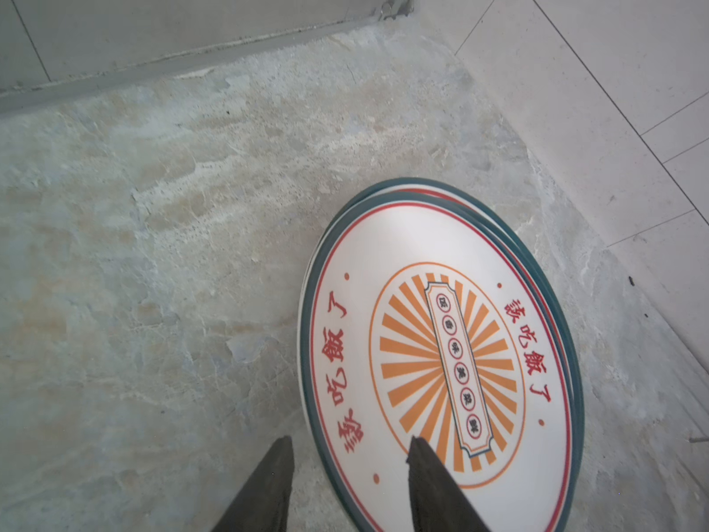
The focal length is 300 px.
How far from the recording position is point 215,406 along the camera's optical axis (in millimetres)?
130

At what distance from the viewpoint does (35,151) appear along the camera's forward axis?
0.14m

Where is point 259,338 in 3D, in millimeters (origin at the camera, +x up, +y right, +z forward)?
(-35, -49, 149)

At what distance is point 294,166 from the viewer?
0.20m

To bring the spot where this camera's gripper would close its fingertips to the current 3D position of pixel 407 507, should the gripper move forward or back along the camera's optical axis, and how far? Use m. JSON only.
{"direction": "forward", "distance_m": 0.034}

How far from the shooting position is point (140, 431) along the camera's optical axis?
4.55 inches

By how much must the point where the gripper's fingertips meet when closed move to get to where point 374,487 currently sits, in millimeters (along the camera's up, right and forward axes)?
(-32, 11, 31)

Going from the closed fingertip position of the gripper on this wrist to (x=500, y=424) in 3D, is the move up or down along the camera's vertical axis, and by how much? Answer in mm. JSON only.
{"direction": "down", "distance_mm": 30}

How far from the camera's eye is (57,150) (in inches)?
5.58

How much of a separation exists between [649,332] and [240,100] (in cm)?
46.6

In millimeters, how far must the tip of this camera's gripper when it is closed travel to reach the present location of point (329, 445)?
31

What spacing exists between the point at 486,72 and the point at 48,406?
0.49 metres

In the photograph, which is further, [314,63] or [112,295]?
[314,63]

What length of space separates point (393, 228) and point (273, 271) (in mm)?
75

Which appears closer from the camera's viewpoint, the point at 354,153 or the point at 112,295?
the point at 112,295

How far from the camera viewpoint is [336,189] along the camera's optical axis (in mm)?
208

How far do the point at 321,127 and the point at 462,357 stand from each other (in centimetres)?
17.8

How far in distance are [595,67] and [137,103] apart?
1.395 feet

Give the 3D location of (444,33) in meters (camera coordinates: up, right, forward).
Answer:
(0.277, 0.114, 0.399)

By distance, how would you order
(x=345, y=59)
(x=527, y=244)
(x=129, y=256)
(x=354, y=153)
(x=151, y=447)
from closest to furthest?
1. (x=151, y=447)
2. (x=129, y=256)
3. (x=354, y=153)
4. (x=345, y=59)
5. (x=527, y=244)

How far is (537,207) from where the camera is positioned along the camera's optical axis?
12.82 inches

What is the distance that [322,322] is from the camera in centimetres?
13.9

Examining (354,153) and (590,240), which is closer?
(354,153)

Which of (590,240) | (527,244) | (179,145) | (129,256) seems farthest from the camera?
(590,240)

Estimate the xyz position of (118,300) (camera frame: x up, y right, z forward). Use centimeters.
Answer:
(-1.4, -10.5, 12.9)

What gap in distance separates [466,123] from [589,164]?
0.18 meters

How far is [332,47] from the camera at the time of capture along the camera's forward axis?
267 millimetres
